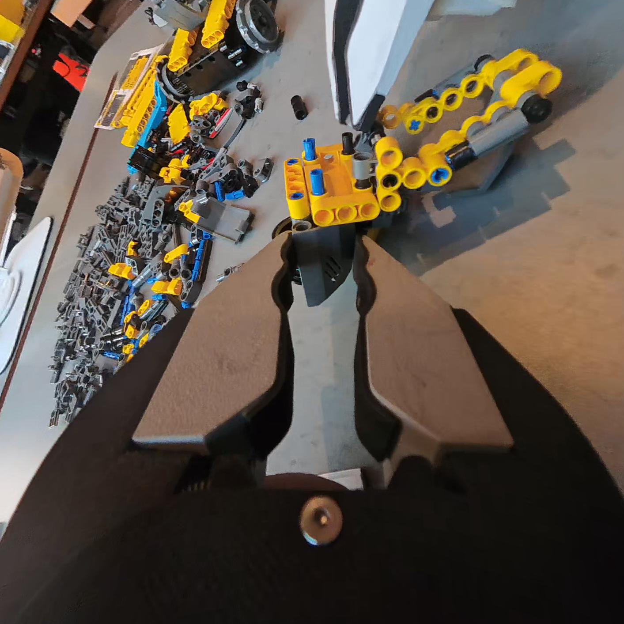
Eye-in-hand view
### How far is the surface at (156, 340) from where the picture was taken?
Approximately 8.7 cm.

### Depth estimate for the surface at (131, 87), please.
Approximately 46.8 cm.

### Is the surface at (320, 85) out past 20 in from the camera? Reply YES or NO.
NO.

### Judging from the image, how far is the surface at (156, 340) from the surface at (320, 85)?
Approximately 21.2 cm.

